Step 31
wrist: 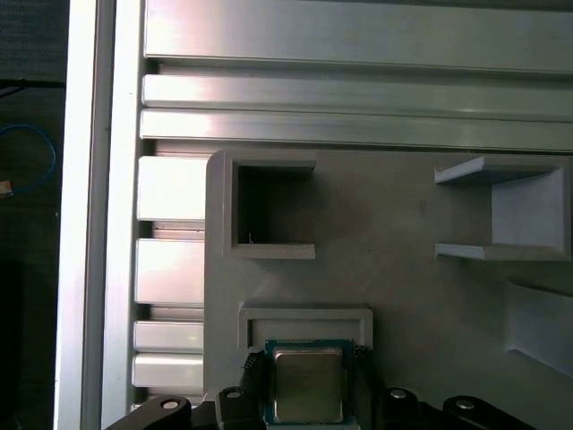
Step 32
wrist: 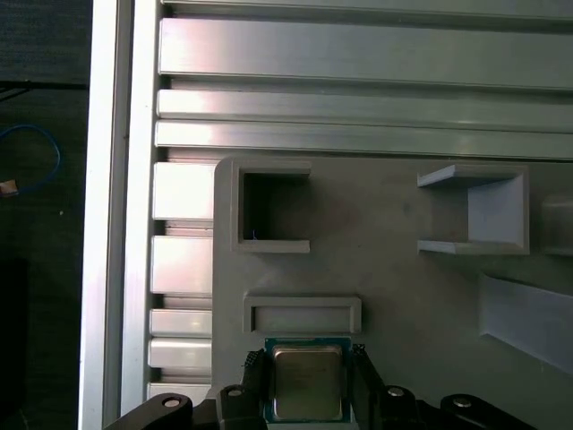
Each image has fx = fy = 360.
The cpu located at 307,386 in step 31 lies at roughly 142 mm from the camera.
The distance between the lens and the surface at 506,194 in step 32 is 157 mm.
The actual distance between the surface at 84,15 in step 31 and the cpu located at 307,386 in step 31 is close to 201 mm.
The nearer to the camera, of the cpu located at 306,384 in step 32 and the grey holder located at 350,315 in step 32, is the cpu.
